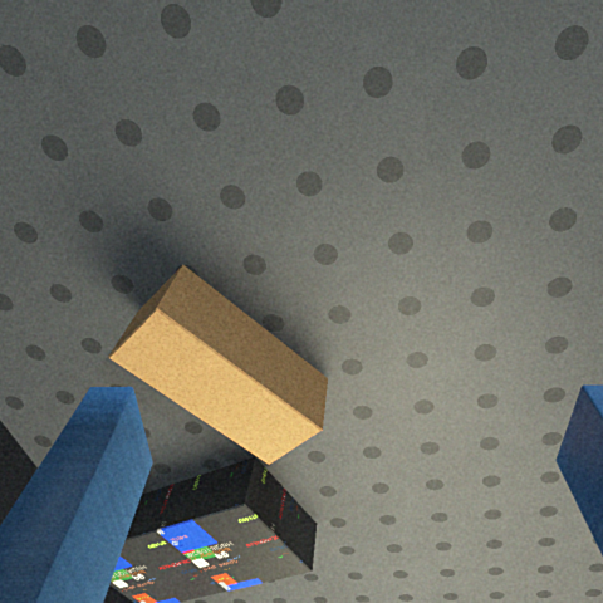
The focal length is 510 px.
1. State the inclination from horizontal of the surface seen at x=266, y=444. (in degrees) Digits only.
0
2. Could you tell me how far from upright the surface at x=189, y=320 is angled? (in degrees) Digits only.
0
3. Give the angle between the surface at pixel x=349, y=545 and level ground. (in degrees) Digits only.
0
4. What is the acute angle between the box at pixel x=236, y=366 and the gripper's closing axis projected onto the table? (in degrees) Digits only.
44
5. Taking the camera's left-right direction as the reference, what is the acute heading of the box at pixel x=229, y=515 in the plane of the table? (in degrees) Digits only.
31
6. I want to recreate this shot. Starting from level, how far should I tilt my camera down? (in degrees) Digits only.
55
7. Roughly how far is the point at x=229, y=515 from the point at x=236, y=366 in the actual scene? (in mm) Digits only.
122
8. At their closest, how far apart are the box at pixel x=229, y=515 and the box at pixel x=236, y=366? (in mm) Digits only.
45
